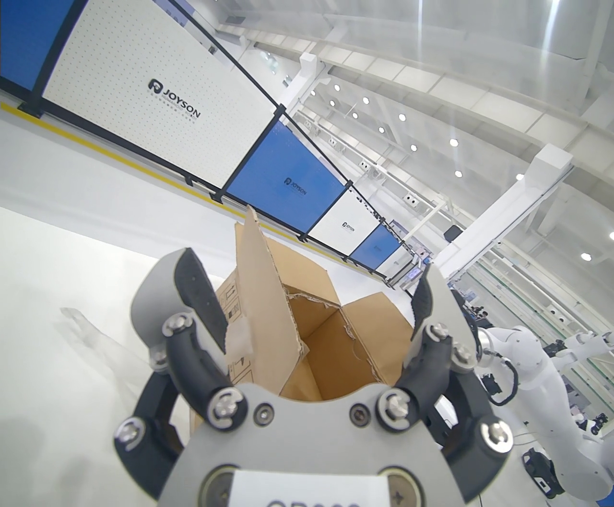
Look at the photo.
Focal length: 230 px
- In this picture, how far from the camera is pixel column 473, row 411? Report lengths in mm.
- 68 mm
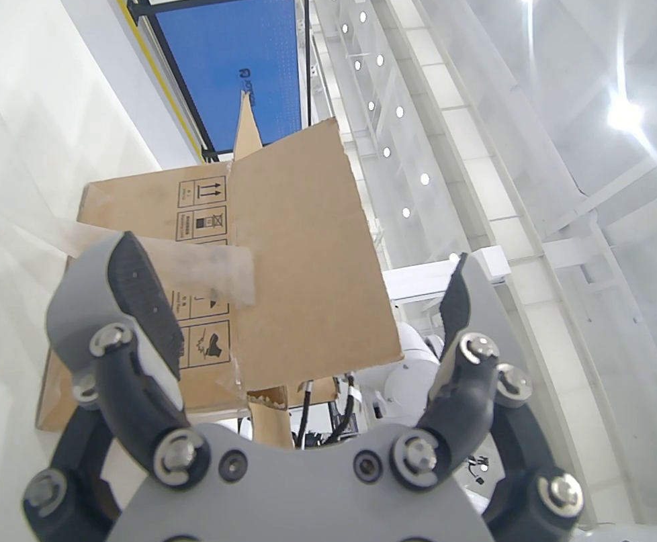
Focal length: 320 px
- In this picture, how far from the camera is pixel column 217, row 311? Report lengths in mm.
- 261 mm
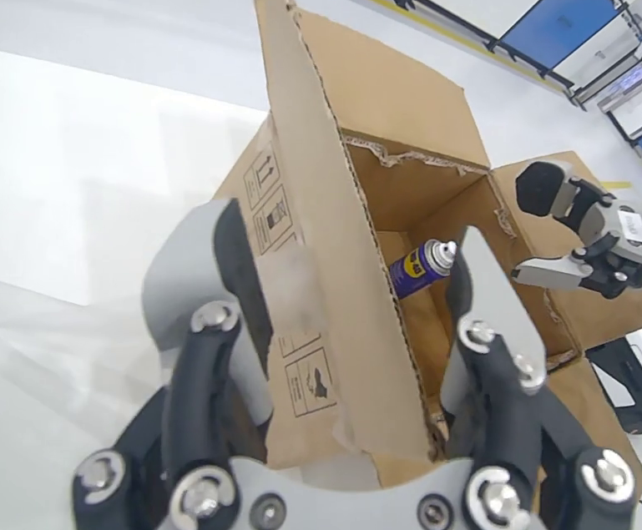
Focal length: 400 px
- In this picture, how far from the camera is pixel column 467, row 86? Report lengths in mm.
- 2827 mm
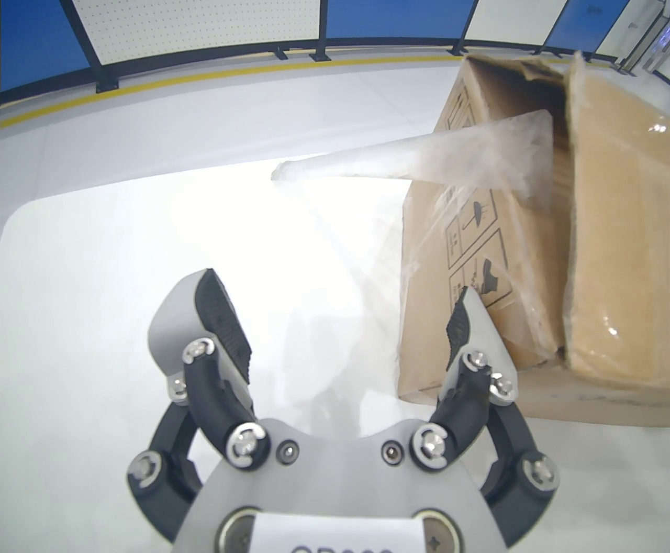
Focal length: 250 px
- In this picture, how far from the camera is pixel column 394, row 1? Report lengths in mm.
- 1774 mm
